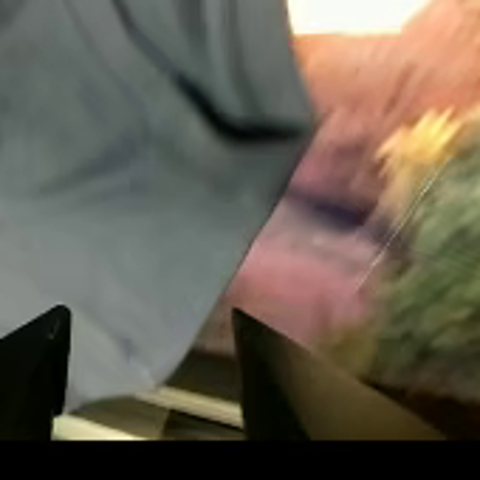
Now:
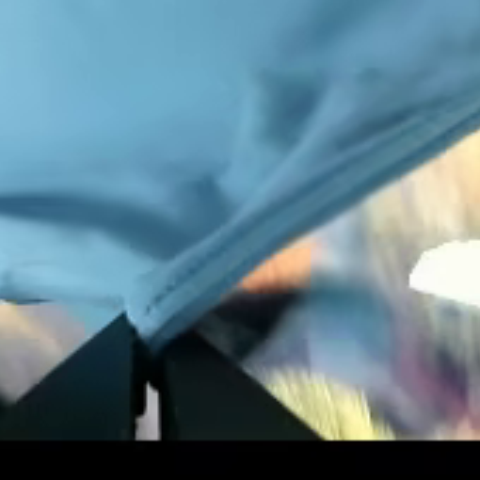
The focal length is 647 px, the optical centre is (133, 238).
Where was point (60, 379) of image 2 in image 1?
on the gripper
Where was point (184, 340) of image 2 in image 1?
on the gripper
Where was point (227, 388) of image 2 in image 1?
on the gripper
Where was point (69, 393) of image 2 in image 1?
on the gripper
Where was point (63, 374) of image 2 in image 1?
on the gripper
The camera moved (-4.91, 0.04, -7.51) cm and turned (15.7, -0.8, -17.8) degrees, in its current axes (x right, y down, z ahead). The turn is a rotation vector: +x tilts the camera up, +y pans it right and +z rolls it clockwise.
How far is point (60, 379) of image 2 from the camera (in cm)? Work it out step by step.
In image 1: it moves with the camera, so can't triangulate
Depth by eye: about 11.9 cm
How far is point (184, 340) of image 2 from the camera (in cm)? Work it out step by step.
In image 1: it moves with the camera, so can't triangulate
Depth by eye: about 14.1 cm
